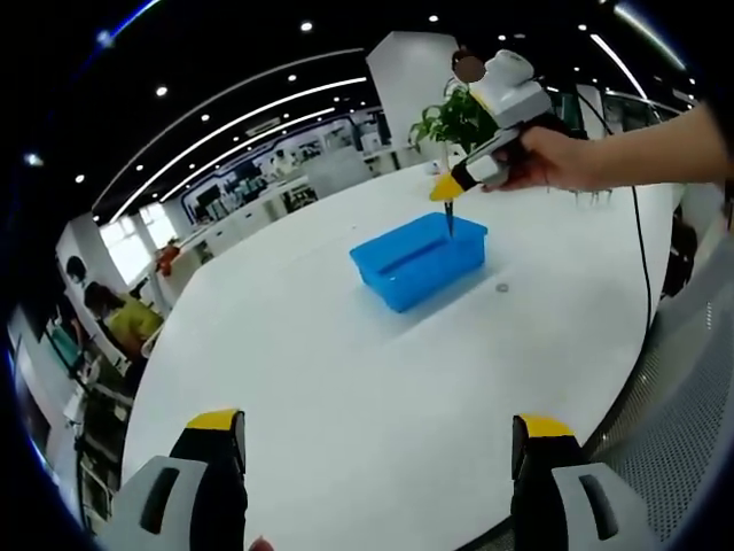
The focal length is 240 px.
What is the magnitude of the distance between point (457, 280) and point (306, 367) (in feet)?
0.728

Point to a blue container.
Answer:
[419, 262]

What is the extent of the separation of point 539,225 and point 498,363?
1.035 feet

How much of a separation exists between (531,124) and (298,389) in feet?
1.188

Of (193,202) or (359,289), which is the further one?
(193,202)

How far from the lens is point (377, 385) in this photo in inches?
8.92

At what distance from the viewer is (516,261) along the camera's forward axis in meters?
0.309

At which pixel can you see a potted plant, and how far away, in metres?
(459, 115), 0.523 metres

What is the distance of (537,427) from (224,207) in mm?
5669

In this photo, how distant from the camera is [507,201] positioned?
48.2 centimetres

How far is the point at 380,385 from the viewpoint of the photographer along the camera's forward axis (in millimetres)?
226

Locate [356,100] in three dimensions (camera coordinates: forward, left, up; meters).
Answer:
(3.952, 0.543, 4.287)

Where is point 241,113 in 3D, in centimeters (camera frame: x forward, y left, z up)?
(284.1, 250.8, 331.9)

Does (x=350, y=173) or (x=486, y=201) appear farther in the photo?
(x=350, y=173)

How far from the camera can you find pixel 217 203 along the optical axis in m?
4.045

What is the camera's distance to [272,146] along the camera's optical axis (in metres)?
4.007

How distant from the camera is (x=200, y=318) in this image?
0.474 meters

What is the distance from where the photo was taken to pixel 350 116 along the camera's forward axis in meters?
4.143

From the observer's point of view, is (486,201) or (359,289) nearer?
(359,289)
